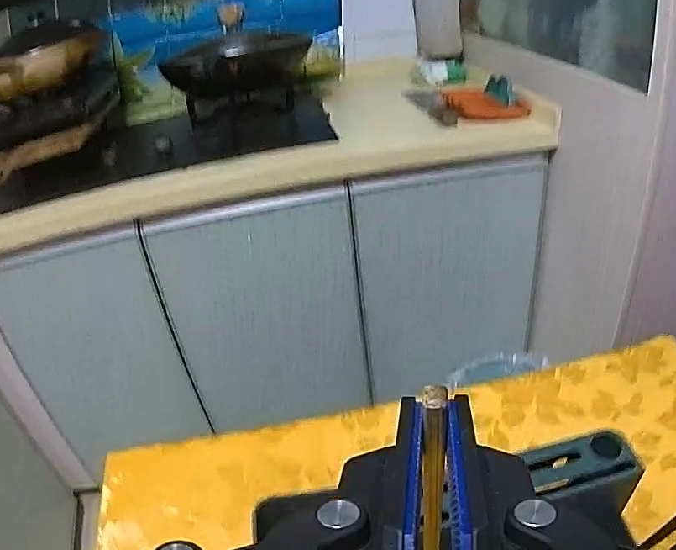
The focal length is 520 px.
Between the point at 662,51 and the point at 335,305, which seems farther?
the point at 335,305

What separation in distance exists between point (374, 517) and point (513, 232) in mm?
972

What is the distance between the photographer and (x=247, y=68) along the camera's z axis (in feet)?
2.896

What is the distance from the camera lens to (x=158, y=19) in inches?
44.79

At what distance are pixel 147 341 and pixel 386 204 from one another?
519 millimetres

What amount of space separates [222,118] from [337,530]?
1.088 metres

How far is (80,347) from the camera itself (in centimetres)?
92.6

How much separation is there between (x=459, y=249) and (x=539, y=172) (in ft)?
0.705

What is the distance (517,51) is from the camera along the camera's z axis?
0.958m

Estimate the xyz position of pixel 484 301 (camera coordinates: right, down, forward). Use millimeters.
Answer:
(307, 56, 1063)

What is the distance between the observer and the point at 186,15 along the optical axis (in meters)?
1.148

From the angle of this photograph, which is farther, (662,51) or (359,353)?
(359,353)

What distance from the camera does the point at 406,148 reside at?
0.843 meters

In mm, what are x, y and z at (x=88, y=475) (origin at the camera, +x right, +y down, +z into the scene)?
(-648, 487, 1130)

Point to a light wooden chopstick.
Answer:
[431,511]

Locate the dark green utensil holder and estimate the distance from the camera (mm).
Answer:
(582, 461), 247 mm

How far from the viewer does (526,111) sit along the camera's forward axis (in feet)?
3.034

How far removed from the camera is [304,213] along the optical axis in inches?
34.54

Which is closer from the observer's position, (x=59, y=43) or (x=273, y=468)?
(x=273, y=468)

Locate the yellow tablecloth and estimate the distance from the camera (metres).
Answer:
(227, 494), 0.445 metres
